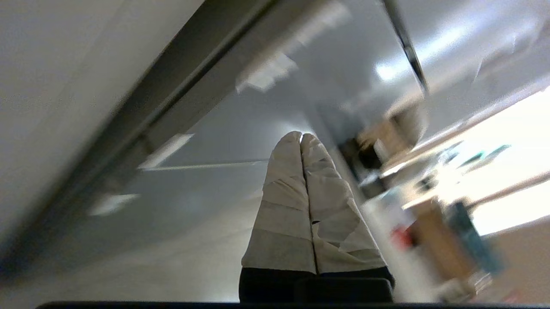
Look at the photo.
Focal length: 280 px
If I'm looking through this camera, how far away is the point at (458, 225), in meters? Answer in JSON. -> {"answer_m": 1.21}
